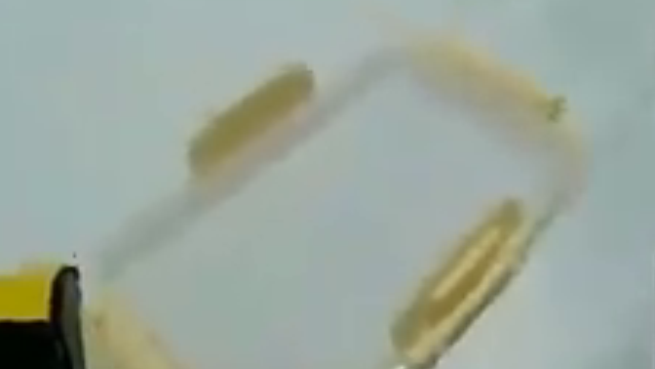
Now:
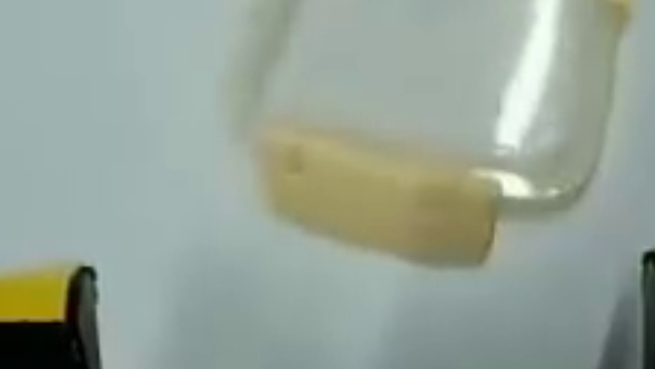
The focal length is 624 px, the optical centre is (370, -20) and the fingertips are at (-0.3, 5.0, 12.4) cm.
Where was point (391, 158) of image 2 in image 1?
[163, 365]
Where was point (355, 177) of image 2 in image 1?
[131, 362]
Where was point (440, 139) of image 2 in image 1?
out of view
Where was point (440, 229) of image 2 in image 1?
out of view
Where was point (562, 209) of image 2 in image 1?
out of view
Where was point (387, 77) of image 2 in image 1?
[208, 312]
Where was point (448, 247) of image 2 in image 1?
out of view
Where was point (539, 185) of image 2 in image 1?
out of view
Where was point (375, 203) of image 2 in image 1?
out of view
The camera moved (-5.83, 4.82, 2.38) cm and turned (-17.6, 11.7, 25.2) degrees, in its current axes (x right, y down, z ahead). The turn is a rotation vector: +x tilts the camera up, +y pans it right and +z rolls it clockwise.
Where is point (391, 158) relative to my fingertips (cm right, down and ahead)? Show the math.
Match in image 1: (163, 365)
Lens distortion: large, but it has little effect on this depth
Corrected for the turn = (163, 365) rotated by (17.6, -11.7, -25.2) degrees = (191, 225)
Shift in x = 191 − 391 = -200 px
Pixels from centre = 191 − 370 = -179 px
Depth = (focal length × move right − pixels from centre × move ahead) ÷ shift = (624 × (-5.83) − (-179) × 2.38) ÷ (-200) = (-3637.92 − (-426.02)) ÷ (-200) = -3211.9 ÷ (-200) = 16.1 cm
Right of the camera = (x − centre x) × depth ÷ focal length = (391 − 370) × 16.1 ÷ 624 = 0.5 cm
Down from the camera = (y − centre y) × depth ÷ focal length = (158 − (-20)) × 16.1 ÷ 624 = 4.6 cm
From the fingertips = (right, down, depth) − fingertips = (0.5, 4.6, 16.1) − (-0.3, 5.0, 12.4) = (0.8, -0.4, 3.7) cm
Would closing now pinch that exact spot? no
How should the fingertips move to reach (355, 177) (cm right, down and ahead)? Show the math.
Match in image 1: (131, 362)
Lens distortion: large, but it has little effect on this depth
Corrected for the turn = (131, 362) rotated by (17.6, -11.7, -25.2) degrees = (163, 238)
Shift in x = 163 − 355 = -192 px
Pixels from centre = 163 − 370 = -207 px
Depth = (focal length × move right − pixels from centre × move ahead) ÷ shift = (624 × (-5.83) − (-207) × 2.38) ÷ (-192) = (-3637.92 − (-492.66)) ÷ (-192) = -3145.26 ÷ (-192) = 16.4 cm
Right of the camera ≈ -0.4 cm
Down from the camera ≈ 5.4 cm
From the fingertips = (right, down, depth) − fingertips = (-0.4, 5.4, 16.4) − (-0.3, 5.0, 12.4) = (-0.1, 0.4, 4.0) cm
Would closing now pinch that exact spot? no
